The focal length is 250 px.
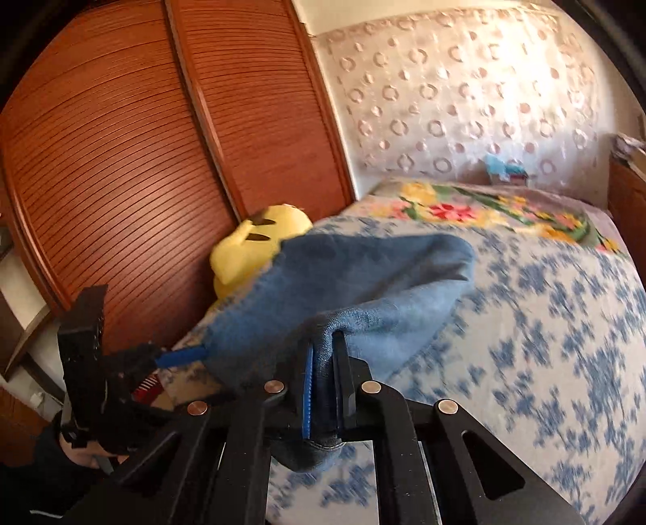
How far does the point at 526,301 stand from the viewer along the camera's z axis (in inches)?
10.56

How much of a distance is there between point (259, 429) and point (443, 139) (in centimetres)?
208.8

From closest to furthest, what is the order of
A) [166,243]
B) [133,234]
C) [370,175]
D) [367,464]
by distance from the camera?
[367,464] < [133,234] < [166,243] < [370,175]

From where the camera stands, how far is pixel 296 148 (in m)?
1.02

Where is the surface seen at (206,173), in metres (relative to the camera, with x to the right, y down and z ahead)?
(-0.397, -0.352, 0.750)

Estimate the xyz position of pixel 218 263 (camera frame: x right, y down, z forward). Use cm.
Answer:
(-33.2, -3.7, 75.8)

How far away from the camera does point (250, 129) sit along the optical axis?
2.697 feet

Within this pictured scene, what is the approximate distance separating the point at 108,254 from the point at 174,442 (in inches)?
29.90

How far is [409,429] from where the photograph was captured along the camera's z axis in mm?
61

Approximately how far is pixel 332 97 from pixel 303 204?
4.575ft

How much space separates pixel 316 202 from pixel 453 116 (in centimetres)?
132.3

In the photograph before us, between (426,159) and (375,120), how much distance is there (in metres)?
0.53

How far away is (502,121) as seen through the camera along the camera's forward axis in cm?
121.2

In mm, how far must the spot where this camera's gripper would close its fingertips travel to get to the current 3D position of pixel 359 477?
167

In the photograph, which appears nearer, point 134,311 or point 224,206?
point 134,311

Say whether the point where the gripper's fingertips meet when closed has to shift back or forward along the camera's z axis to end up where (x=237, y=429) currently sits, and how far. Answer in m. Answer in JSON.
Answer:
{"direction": "back", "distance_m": 0.067}

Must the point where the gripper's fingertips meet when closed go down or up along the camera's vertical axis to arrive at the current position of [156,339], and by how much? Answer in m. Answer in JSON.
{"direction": "down", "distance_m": 0.178}

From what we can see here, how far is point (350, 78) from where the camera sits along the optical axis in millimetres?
1590

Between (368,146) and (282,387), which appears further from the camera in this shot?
(368,146)

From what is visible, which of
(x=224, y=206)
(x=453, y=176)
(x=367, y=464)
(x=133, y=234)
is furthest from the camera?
(x=453, y=176)

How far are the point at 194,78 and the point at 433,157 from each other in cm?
176.2

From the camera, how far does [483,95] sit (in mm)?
1171

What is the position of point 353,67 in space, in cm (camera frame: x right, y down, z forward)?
(24.5, -167.9, 150.7)

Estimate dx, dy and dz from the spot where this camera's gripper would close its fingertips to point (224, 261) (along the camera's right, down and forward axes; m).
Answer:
(-0.308, -0.081, 0.621)

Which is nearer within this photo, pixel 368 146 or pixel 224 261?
pixel 224 261

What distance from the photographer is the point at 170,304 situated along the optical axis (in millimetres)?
729

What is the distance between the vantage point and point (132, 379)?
0.16m
